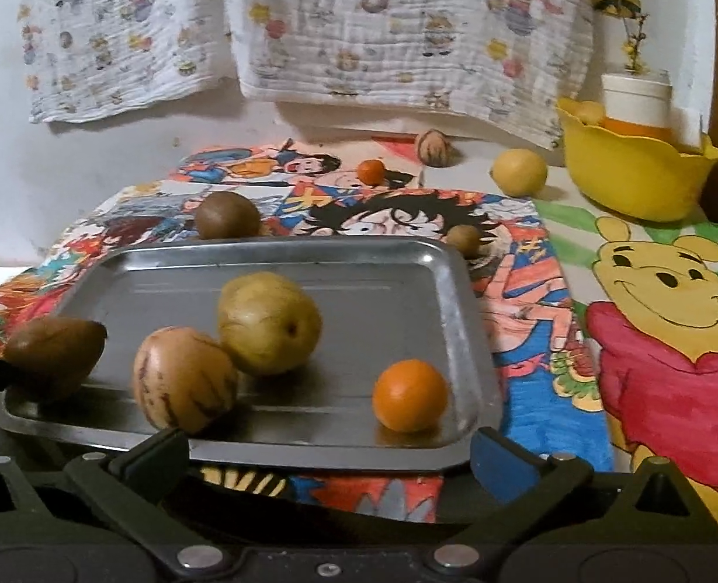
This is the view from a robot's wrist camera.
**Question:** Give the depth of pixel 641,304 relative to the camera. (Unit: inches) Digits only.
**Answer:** 11.4

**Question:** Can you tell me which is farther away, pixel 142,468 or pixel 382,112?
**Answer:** pixel 382,112

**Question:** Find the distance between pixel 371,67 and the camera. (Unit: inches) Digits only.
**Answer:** 20.8

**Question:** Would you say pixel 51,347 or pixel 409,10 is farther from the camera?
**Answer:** pixel 409,10

